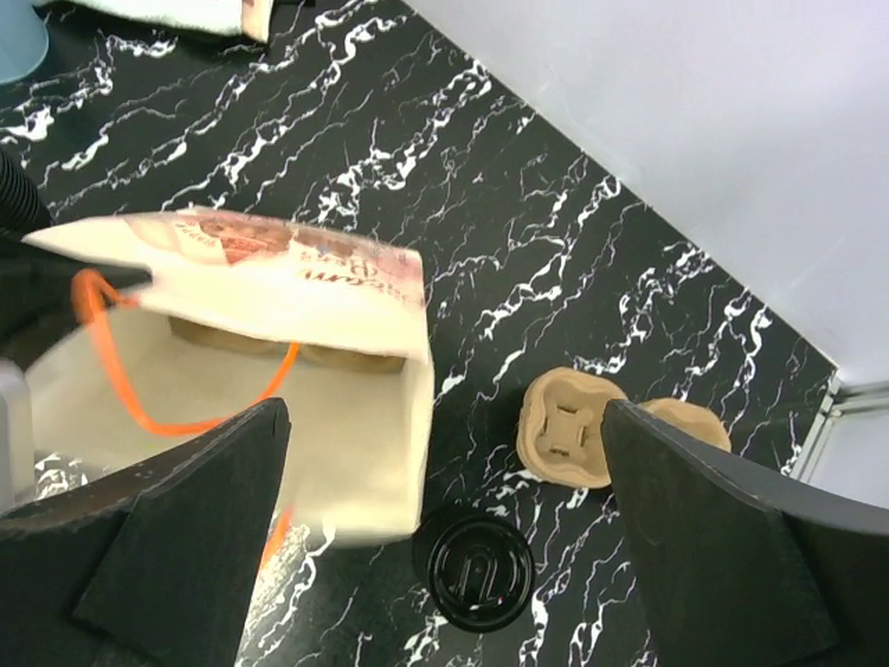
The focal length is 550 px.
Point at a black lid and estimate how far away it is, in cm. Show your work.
Position in the image: (475, 567)
Edges: (435, 605), (513, 526)
Apparent size = sqrt((513 - 435)^2 + (605 - 526)^2) = 111 px
Actual size ≈ 8.7 cm
Distance from the camera = focal length * actual size / apparent size = 550 * 8.7 / 111 = 43.1 cm
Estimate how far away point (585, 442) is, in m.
0.55
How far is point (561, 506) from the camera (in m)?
0.56
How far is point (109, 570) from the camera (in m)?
0.07
